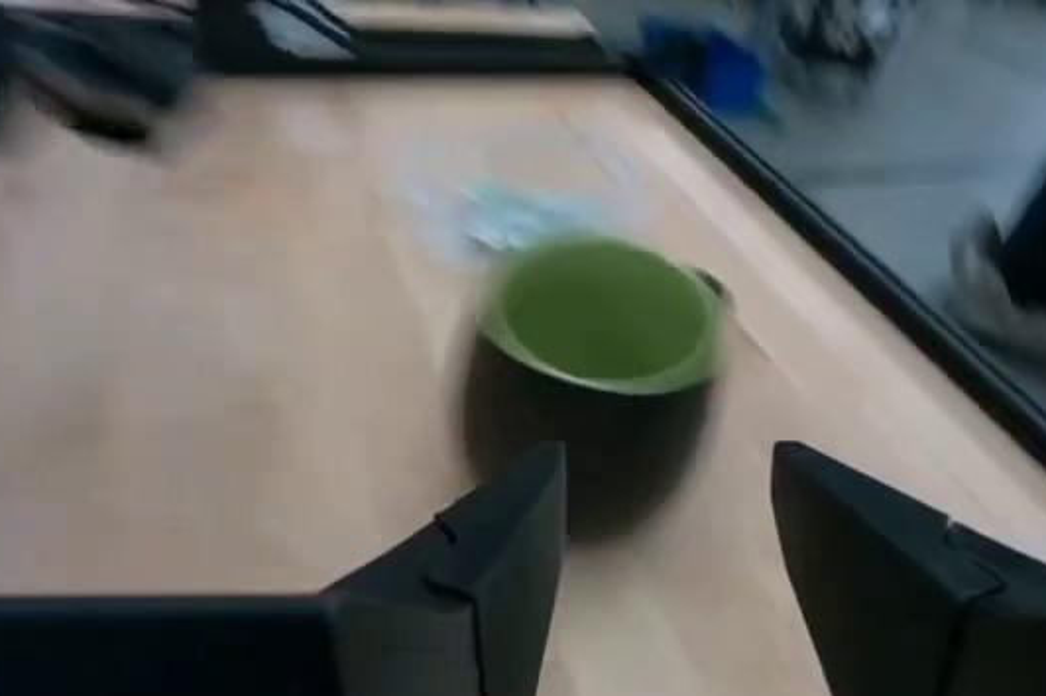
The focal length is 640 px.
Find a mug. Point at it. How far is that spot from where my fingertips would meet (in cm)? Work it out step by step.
Where the fingertips would meet: at (665, 466), depth ≈ 10.9 cm
Mug: at (594, 347), depth ≈ 25.6 cm
Forward = object depth − fingertip depth = 25.6 − 10.9 = 14.7 cm
Right of the fingertips ≈ -1.4 cm
Down from the fingertips ≈ -2.3 cm
Total distance = √(forward² + right² + down²) = √(14.7² + (-1.4)² + (-2.3)²) = 14.9 cm
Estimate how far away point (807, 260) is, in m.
0.469
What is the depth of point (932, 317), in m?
0.417
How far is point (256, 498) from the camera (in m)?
0.255
